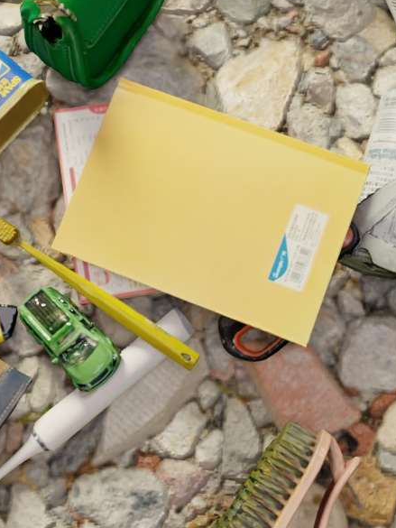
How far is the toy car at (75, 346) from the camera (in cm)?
62.4
